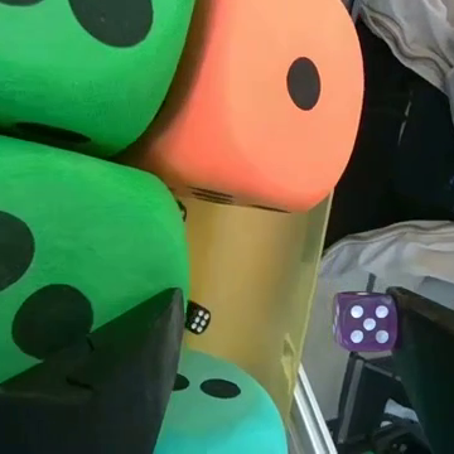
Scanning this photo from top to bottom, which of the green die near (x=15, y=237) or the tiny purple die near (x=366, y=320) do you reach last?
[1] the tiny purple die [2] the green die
1
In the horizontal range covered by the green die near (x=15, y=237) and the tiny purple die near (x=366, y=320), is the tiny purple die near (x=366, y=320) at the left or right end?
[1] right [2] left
1
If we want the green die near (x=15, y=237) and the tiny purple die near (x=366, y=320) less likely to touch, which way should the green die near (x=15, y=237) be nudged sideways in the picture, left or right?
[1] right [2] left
2
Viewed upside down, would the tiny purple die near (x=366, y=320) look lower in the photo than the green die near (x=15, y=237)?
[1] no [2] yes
1
